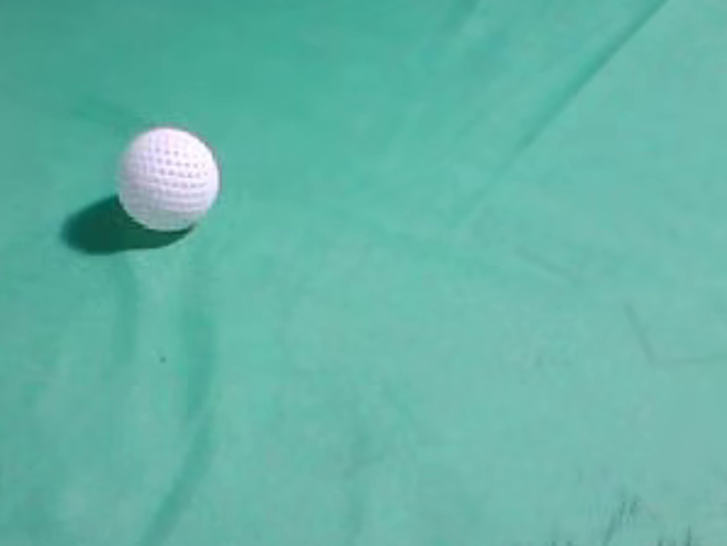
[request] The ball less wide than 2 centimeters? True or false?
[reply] False.
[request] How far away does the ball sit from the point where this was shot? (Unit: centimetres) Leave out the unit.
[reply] 45.4
